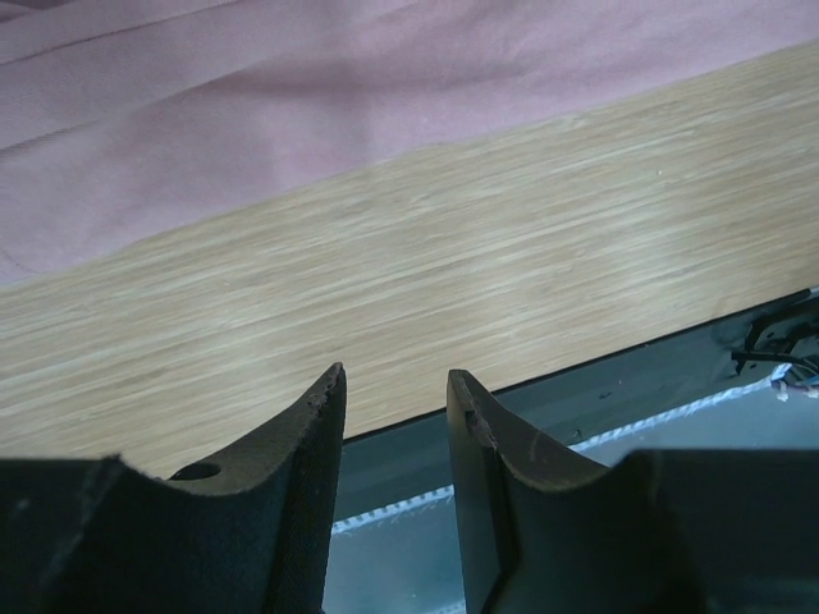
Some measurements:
Estimate the straight-line distance from the gripper tips to the pink cloth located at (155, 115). Use millimeters. Return JSON.
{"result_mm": 124}
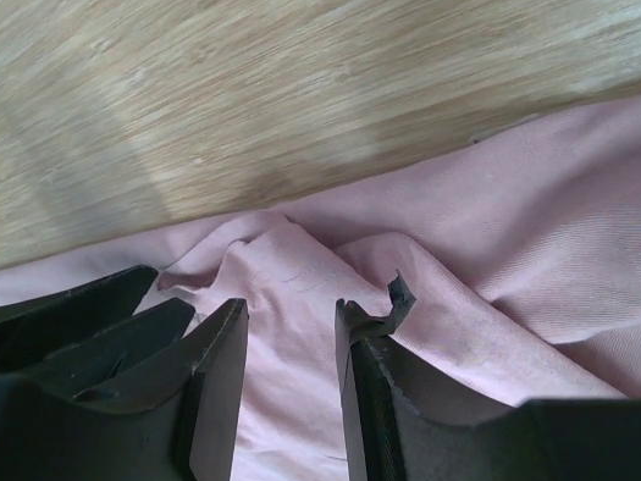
Estimate the straight-line distance from the gripper tips to the pink cloth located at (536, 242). Use millimeters. Return JSON.
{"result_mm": 77}
